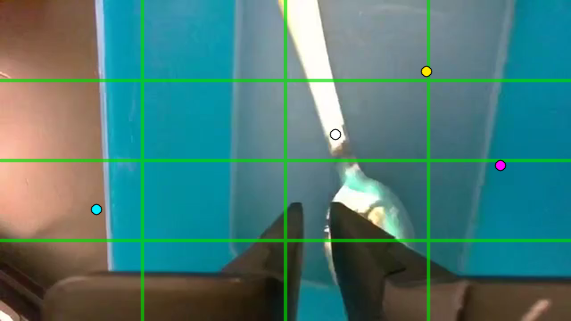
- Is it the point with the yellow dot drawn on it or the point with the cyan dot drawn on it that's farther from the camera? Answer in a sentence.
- Between the point with the yellow dot drawn on it and the point with the cyan dot drawn on it, the greater distance from the camera belongs to the point with the cyan dot drawn on it.
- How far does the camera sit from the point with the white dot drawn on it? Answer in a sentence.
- Looking through the camera, the point with the white dot drawn on it is about 13.5 cm away.
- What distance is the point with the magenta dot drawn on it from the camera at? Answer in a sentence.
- Along the camera's viewing axis, the point with the magenta dot drawn on it is 12.0 cm out.
